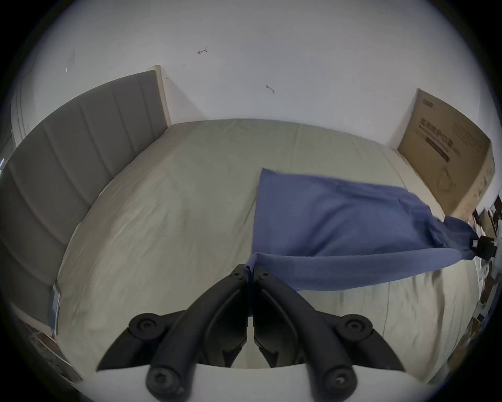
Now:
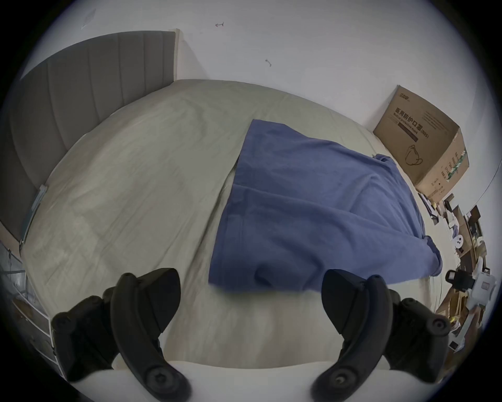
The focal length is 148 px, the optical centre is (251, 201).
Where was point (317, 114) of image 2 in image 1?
[340, 157]
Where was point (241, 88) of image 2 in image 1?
[243, 132]
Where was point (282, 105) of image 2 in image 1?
[297, 158]
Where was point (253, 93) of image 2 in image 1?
[258, 140]
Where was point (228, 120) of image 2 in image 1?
[224, 229]
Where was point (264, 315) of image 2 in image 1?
out of view
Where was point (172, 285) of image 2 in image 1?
on the gripper
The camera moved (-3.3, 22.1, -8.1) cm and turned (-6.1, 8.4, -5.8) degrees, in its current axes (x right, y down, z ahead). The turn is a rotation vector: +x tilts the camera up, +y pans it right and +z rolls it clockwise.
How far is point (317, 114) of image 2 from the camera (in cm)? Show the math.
In image 1: (340, 157)
Lens distortion: too large to triangulate
Depth by eye ~ 56.3 cm
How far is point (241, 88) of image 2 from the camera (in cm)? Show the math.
In image 1: (243, 132)
Lens distortion: too large to triangulate
Depth by eye ~ 60.3 cm
